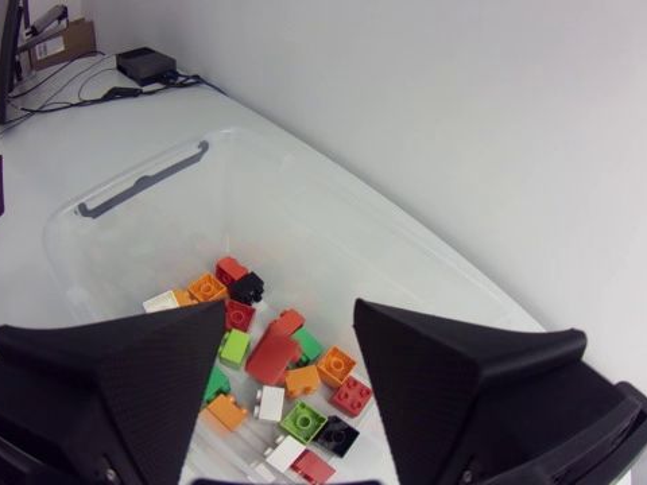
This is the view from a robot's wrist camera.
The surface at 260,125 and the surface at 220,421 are 54.4 centimetres apart.
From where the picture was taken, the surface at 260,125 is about 59.2 centimetres away.
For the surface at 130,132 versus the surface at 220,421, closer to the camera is the surface at 220,421.
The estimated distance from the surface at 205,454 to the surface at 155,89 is 79.9 centimetres.
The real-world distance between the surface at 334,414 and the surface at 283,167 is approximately 23.6 centimetres.
